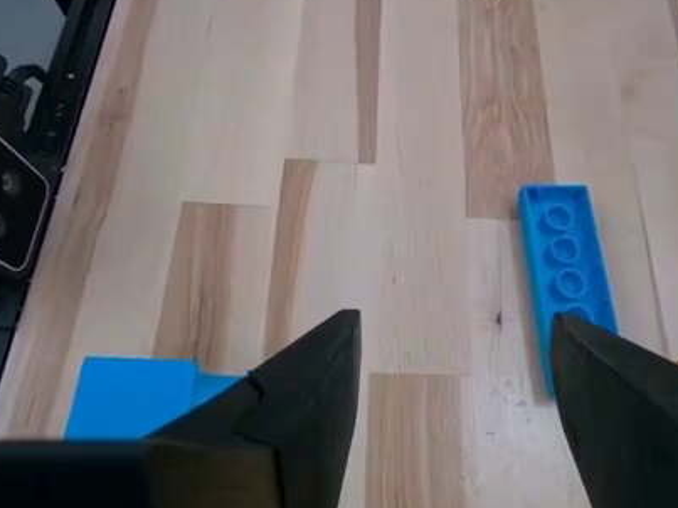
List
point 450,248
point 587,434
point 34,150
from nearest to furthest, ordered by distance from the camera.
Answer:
point 587,434 → point 450,248 → point 34,150

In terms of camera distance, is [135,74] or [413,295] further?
[135,74]

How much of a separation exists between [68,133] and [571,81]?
0.851 ft

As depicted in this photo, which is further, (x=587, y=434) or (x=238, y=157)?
(x=238, y=157)

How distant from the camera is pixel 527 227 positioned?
0.788 feet

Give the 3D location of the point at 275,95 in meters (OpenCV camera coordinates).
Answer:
(-0.032, -0.081, 0.282)

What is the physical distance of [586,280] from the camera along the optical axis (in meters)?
0.228

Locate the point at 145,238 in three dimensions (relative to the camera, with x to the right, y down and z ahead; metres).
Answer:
(-0.084, -0.007, 0.252)

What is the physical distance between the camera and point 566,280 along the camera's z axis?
0.233 metres

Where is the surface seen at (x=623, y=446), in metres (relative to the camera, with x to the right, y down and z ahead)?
(0.040, 0.027, 0.073)

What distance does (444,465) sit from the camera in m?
0.213

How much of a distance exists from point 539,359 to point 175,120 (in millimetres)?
205

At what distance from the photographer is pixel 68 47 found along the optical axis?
29.2cm

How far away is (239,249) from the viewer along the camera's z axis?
0.818ft

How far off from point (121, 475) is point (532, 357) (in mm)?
217

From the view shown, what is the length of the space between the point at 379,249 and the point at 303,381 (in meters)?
0.176

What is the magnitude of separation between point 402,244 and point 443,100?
0.285ft

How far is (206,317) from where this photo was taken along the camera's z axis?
238mm

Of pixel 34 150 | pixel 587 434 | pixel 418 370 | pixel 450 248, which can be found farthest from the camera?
pixel 34 150

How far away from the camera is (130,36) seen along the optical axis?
0.973 feet

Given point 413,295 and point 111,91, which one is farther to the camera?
point 111,91

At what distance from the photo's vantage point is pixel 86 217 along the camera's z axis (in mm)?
256

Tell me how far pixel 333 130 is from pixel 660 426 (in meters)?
0.229
